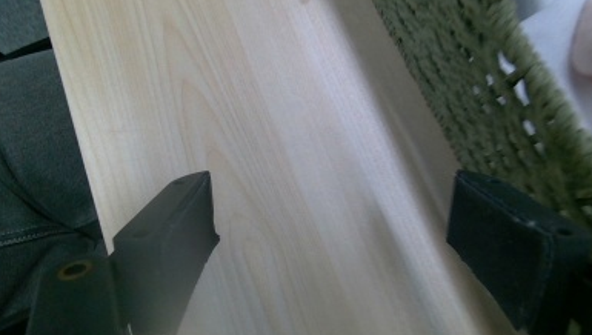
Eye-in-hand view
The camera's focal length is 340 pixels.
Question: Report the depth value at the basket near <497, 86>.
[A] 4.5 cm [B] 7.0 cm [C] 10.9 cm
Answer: [C] 10.9 cm

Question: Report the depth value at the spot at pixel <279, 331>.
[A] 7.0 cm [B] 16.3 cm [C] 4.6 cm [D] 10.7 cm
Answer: [B] 16.3 cm

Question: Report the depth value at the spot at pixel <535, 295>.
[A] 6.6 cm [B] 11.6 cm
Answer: [A] 6.6 cm

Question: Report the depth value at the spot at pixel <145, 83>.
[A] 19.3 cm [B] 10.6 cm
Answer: [A] 19.3 cm

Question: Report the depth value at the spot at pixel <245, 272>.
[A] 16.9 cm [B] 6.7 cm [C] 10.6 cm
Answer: [A] 16.9 cm

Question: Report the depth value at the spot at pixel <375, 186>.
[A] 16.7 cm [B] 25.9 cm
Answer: [A] 16.7 cm

